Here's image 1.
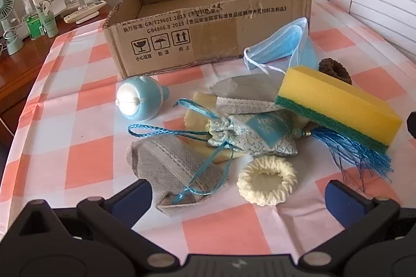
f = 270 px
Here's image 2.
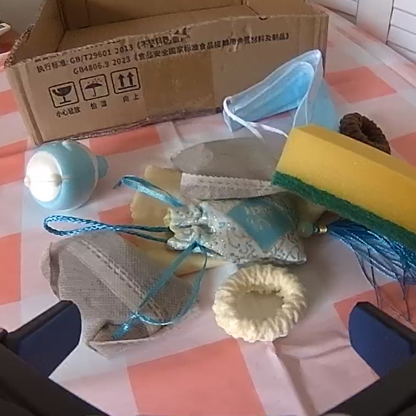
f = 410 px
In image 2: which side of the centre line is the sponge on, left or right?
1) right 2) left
1)
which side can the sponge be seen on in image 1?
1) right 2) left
1)
